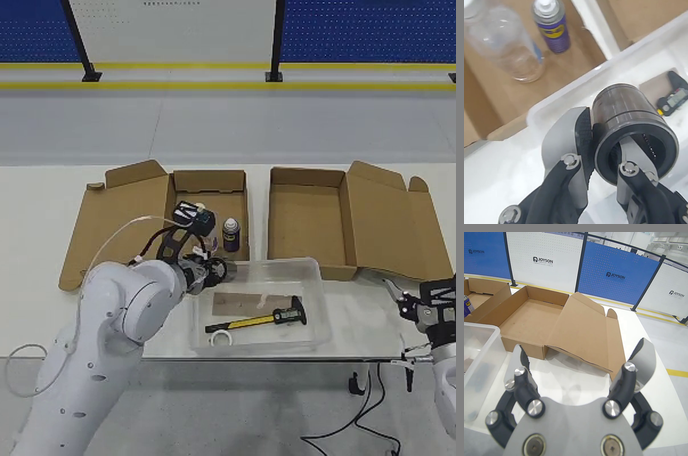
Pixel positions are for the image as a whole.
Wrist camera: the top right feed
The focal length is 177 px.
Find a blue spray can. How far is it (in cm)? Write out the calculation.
Pixel: (552, 25)
Edges: (536, 25), (566, 20)
Size in pixels = √((566 - 536)² + (25 - 20)²) = 30 px
Actual size ≈ 4.0 cm
Depth = focal length · actual size / size in pixels = 177 · 4.0 / 30 = 23.6 cm
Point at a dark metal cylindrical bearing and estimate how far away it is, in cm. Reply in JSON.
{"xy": [625, 115], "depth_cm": 11.8}
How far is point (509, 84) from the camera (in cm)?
31.4
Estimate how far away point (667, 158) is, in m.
0.126
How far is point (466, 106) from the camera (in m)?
0.253
